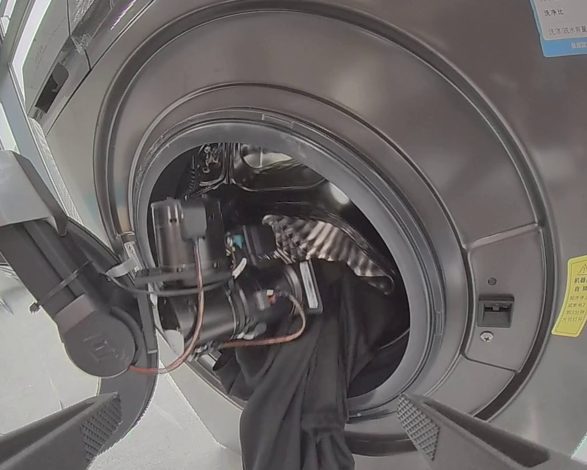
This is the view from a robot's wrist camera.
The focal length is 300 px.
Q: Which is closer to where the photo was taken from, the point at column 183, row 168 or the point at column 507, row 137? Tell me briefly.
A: The point at column 507, row 137 is closest.
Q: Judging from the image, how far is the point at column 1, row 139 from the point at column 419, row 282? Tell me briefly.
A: 3.717 m
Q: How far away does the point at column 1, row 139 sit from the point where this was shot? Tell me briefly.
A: Looks like 2.073 m.
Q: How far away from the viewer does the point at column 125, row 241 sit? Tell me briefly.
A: It's roughly 0.354 m from the lens.
